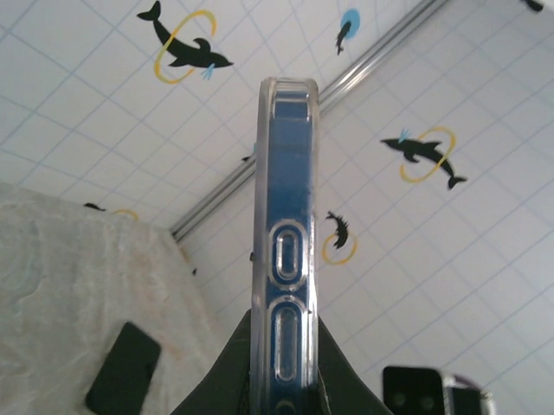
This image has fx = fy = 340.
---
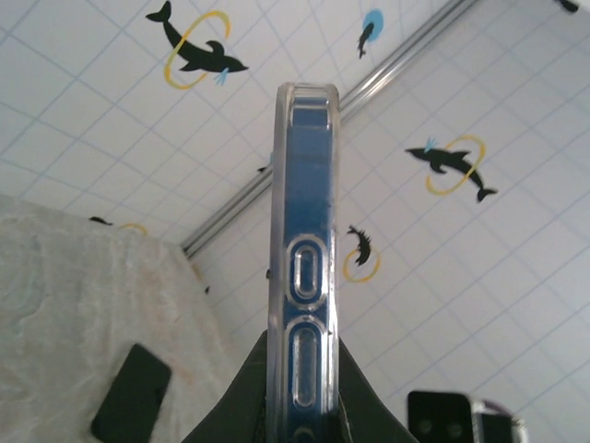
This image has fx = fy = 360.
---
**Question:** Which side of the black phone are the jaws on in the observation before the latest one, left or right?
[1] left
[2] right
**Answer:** 2

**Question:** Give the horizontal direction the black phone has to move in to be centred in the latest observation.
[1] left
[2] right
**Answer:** 2

